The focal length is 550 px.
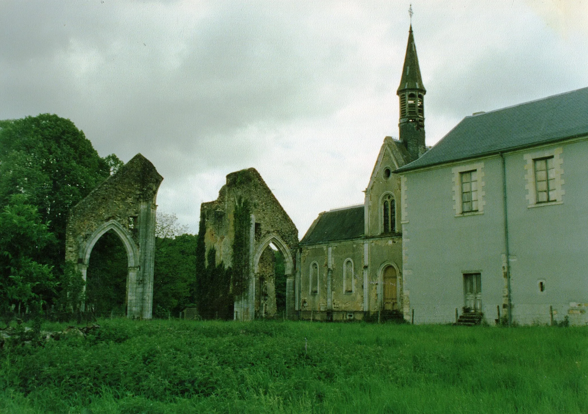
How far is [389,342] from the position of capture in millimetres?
13625

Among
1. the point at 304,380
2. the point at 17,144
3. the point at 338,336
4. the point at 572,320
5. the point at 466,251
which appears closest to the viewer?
the point at 304,380

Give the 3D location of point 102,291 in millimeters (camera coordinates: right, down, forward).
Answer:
(-10923, 4843, 31406)

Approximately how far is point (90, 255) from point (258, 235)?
29.4 feet

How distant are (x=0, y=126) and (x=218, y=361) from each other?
945 inches

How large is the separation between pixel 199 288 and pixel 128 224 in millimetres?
5784

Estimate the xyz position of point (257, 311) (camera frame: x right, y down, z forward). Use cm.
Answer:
(-256, 727, 3812)

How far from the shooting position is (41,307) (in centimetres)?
1833

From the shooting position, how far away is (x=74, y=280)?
76.3ft

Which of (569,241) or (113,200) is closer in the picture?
(569,241)

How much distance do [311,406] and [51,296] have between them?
77.7ft

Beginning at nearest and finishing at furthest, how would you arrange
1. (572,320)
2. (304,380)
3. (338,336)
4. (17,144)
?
(304,380) < (338,336) < (572,320) < (17,144)

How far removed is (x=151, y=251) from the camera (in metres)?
27.5

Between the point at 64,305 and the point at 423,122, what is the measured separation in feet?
78.3

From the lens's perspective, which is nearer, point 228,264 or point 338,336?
point 338,336

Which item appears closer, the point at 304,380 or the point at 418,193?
the point at 304,380

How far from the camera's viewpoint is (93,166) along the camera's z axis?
102 feet

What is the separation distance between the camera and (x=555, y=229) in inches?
822

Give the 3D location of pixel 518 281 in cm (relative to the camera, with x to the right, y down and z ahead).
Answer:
(883, 292, 2162)

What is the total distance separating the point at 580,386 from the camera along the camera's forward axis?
25.9ft

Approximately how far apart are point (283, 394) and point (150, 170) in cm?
2226

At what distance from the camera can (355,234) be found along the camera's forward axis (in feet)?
116

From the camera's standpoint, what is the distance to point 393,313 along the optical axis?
3011cm
